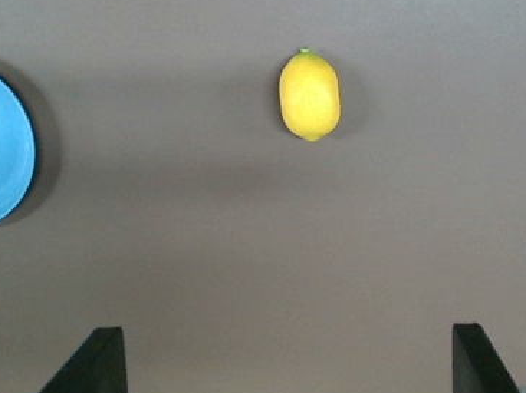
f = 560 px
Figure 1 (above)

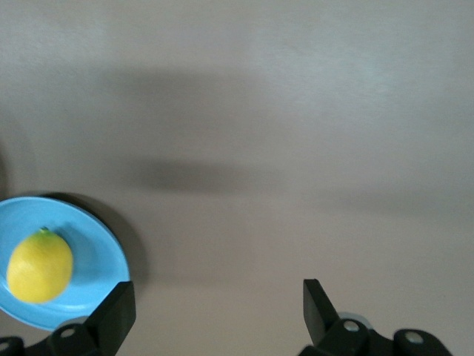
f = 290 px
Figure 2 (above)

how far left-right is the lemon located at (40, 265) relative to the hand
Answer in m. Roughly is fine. left 0.21m
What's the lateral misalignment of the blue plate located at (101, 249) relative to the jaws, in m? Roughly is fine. left 0.16m
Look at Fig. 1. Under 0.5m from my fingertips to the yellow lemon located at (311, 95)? yes
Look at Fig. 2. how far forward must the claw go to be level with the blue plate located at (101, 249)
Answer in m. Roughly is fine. 0.20m
